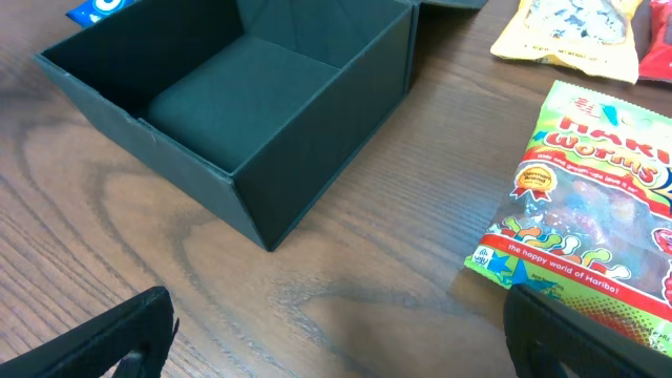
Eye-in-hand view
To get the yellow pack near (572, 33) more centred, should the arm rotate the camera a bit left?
no
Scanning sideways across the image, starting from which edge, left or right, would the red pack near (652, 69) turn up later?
left
